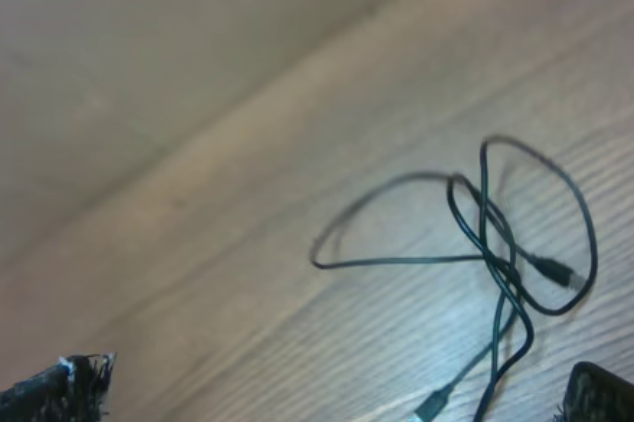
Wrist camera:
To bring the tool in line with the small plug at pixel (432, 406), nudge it right.
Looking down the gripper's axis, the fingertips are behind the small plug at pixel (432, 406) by 22cm.
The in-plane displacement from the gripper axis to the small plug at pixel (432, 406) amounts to 8cm right and 24cm down.
